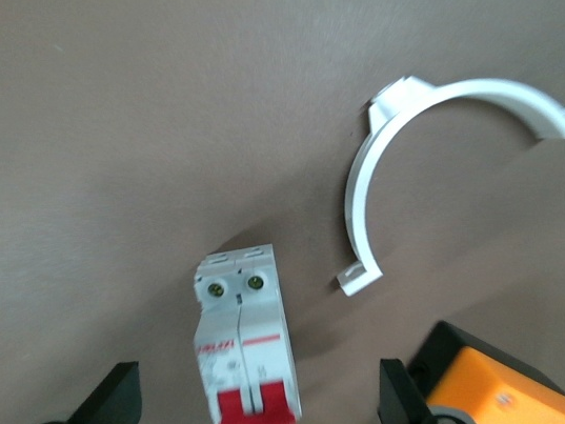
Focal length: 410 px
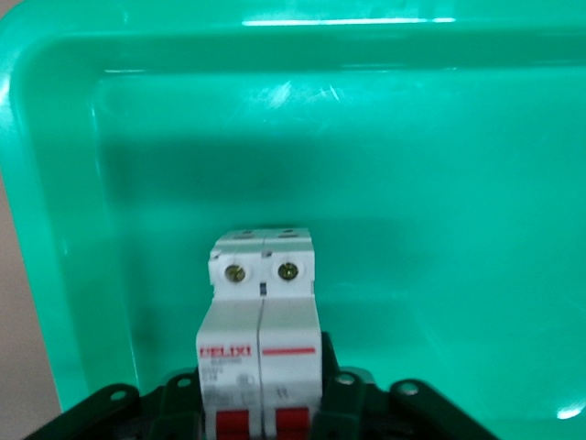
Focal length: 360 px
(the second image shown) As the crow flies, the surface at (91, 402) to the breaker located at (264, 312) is two inches.
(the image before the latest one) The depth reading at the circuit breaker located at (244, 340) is six inches.
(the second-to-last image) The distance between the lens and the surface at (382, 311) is nine inches.
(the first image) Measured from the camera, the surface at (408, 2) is eight inches away.
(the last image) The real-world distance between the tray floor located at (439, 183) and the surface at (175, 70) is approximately five inches.
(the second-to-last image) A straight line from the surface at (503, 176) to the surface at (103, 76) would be eight inches long.
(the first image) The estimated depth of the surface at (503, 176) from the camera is eight inches.
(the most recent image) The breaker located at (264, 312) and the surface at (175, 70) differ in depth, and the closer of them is the breaker located at (264, 312).
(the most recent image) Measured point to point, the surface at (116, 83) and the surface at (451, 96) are six inches apart.
